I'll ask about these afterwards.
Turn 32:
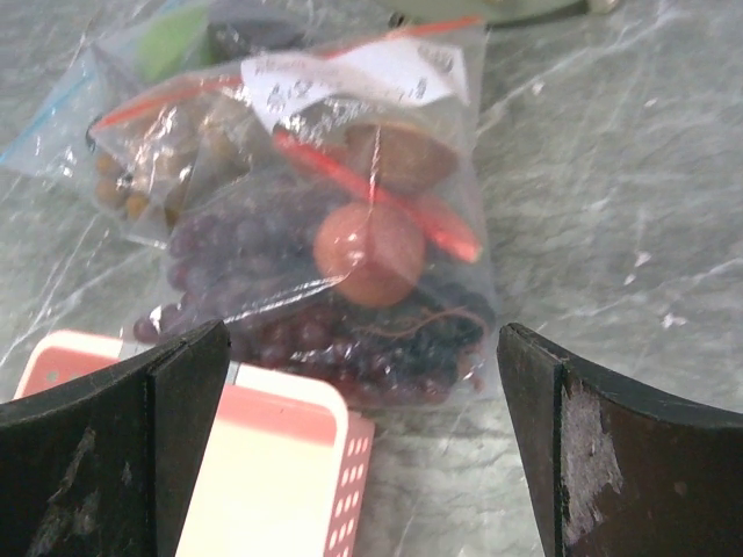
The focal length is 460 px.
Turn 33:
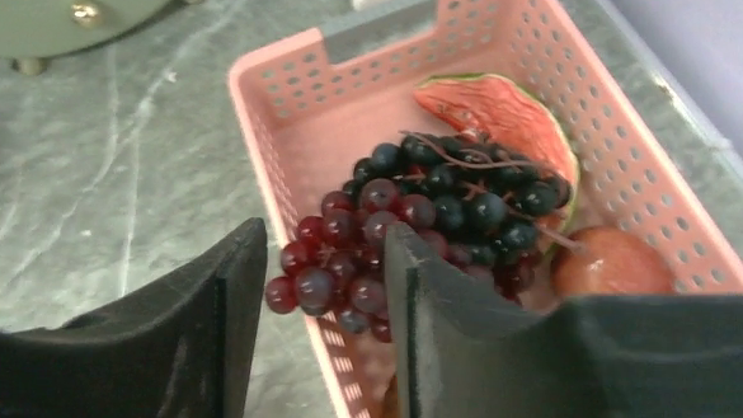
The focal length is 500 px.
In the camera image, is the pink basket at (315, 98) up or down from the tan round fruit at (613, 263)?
Up
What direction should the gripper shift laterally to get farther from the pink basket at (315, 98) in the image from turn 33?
Right
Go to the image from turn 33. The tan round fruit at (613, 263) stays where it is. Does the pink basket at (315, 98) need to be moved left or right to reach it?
Right
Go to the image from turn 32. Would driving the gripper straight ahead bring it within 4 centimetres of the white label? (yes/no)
Yes
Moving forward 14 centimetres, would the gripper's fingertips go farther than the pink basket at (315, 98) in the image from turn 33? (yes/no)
No
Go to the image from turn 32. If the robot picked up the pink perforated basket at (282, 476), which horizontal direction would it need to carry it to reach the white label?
Right
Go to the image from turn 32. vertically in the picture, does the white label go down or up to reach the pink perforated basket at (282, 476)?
Down
